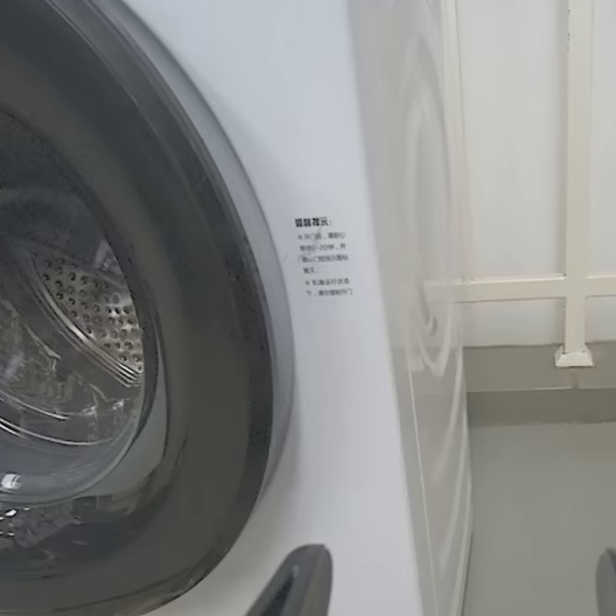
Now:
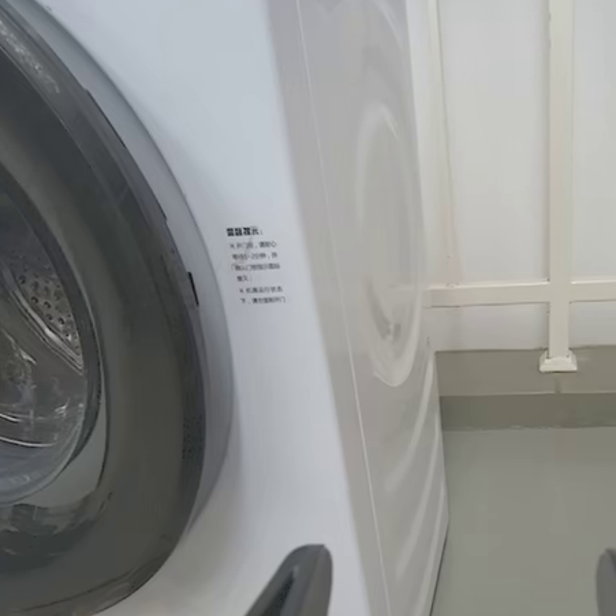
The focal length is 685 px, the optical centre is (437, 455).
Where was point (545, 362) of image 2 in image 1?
[561, 358]
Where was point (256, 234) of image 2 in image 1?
[325, 225]
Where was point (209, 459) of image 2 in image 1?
[271, 453]
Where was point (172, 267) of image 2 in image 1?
[244, 257]
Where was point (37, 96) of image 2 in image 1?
[112, 83]
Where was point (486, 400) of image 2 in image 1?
[506, 396]
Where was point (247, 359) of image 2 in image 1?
[309, 352]
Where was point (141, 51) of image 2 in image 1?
[213, 38]
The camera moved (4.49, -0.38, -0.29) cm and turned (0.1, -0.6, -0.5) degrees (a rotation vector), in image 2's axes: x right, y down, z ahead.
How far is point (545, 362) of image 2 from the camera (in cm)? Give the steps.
Same point in image 1: (561, 358)
Lens distortion: small
Corrected for the turn = (561, 358) rotated by (-0.1, 0.6, 0.5) degrees = (569, 360)
Disparity in x = 569 - 545 = 24 px
Pixels from centre = 569 - 437 = 132 px
Depth = (focal length · move right - pixels from centre · move ahead) / disparity = (685 · 4.49 - 132 · (-0.29)) / 24 = (3075.65 - (-38.28)) / 24 = 3113.93 / 24 = 129.7 cm
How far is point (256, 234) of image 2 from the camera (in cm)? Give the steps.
Same point in image 1: (325, 225)
Lens distortion: small
Corrected for the turn = (325, 225) rotated by (-0.1, 0.6, 0.5) degrees = (334, 226)
Disparity in x = 334 - 256 = 78 px
Pixels from centre = 334 - 437 = -103 px
Depth = (focal length · move right - pixels from centre · move ahead) / disparity = (685 · 4.49 - (-103) · (-0.29)) / 78 = (3075.65 - 29.87) / 78 = 3045.78 / 78 = 39.0 cm
